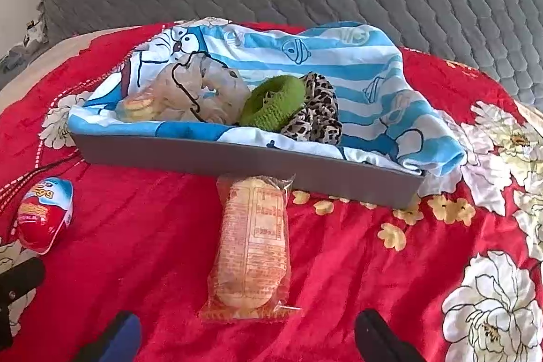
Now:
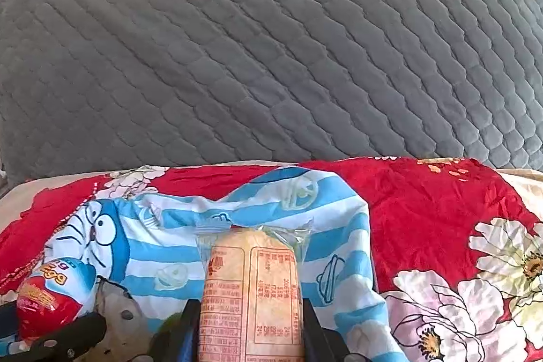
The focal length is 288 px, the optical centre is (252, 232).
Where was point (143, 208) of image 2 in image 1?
[227, 32]
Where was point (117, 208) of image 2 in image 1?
[203, 30]
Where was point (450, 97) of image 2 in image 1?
[473, 24]
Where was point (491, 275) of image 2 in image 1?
[485, 128]
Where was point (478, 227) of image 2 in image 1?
[478, 103]
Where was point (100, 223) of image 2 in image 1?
[187, 39]
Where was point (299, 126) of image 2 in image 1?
[345, 11]
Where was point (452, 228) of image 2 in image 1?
[459, 96]
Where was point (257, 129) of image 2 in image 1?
[309, 6]
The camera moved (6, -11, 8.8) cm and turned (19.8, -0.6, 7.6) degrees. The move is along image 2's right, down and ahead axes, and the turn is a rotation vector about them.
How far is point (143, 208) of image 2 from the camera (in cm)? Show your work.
Match in image 1: (227, 32)
Lens distortion: too large to triangulate
Depth ≈ 29.1 cm
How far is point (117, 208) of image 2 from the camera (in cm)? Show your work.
Match in image 1: (203, 30)
Lens distortion: too large to triangulate
Depth ≈ 29.7 cm
